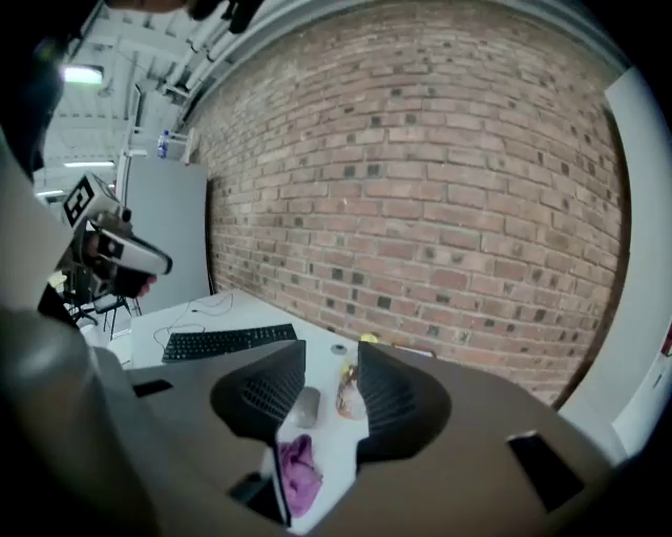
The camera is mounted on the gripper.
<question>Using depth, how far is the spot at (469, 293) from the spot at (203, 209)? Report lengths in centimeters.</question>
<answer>140.2 cm</answer>
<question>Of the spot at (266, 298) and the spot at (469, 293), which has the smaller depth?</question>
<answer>The spot at (469, 293)</answer>
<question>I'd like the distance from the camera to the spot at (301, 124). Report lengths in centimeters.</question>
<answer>52.6 cm</answer>
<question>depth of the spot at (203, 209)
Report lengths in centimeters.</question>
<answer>82.6 cm</answer>
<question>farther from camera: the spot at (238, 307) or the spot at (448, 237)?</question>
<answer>The spot at (238, 307)</answer>
